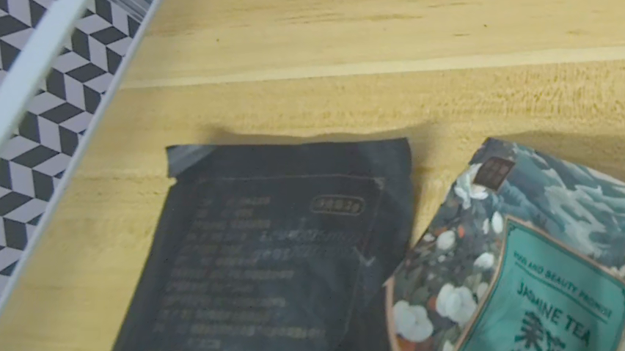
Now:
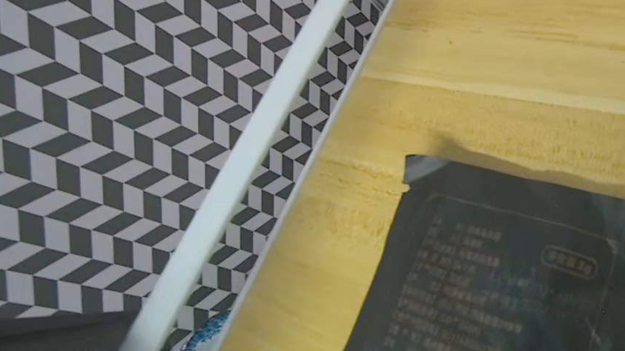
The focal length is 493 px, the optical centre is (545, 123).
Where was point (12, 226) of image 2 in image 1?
out of view
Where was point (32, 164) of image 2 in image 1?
out of view
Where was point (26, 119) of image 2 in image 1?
out of view
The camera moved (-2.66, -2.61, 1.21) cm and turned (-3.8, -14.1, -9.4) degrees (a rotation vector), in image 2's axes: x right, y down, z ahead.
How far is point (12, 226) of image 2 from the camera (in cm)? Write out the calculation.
Same point in image 1: out of view, so can't triangulate
Estimated depth ≈ 45.0 cm
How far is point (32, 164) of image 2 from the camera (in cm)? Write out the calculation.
Same point in image 1: out of view, so can't triangulate
Estimated depth ≈ 45.6 cm
